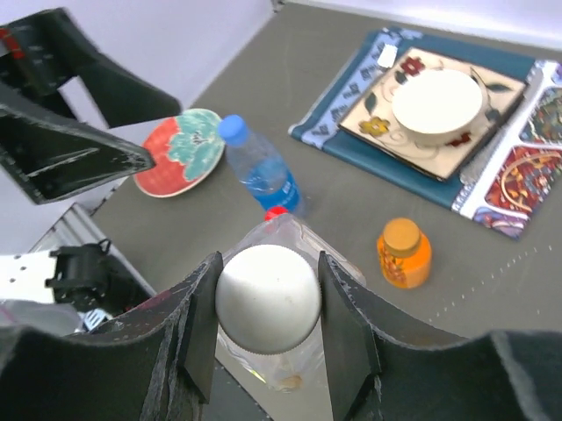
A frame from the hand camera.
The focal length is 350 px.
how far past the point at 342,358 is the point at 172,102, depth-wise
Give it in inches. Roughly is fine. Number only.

8

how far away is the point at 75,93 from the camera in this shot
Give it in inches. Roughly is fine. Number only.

27

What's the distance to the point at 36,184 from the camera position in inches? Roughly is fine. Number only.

9

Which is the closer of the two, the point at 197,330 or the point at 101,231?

point at 197,330

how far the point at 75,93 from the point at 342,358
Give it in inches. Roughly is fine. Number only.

30

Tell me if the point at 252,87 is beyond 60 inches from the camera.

no

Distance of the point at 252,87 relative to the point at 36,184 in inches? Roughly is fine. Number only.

23

